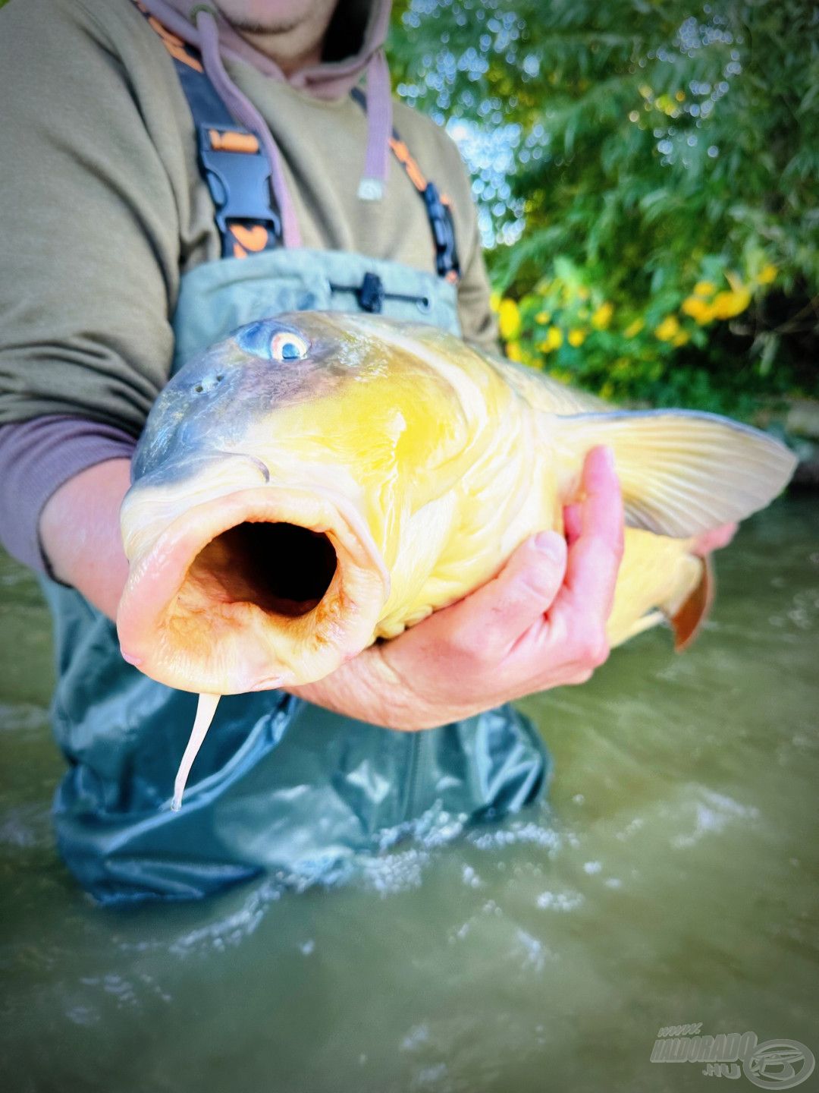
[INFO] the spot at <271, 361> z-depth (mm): 437
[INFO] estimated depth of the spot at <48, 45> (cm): 65.0
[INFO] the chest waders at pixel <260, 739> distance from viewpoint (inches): 28.2
